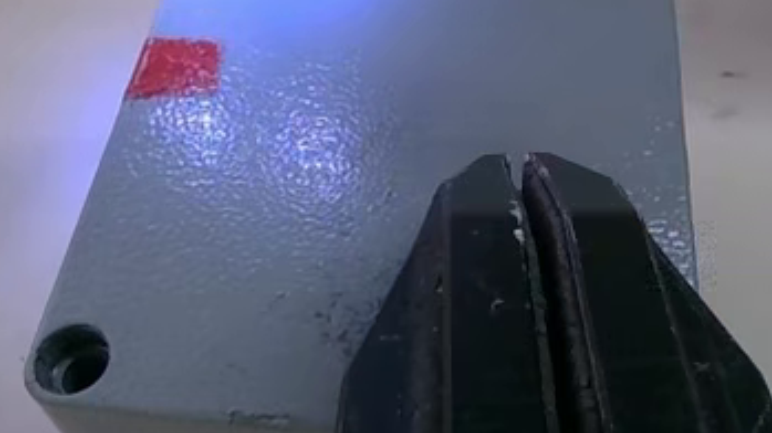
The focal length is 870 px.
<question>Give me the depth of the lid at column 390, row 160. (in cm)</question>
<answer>10.8cm from the camera.</answer>
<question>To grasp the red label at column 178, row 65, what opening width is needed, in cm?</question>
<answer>1.1cm or so.</answer>
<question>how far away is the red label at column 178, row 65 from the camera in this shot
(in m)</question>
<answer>Roughly 0.114m from the viewpoint.</answer>
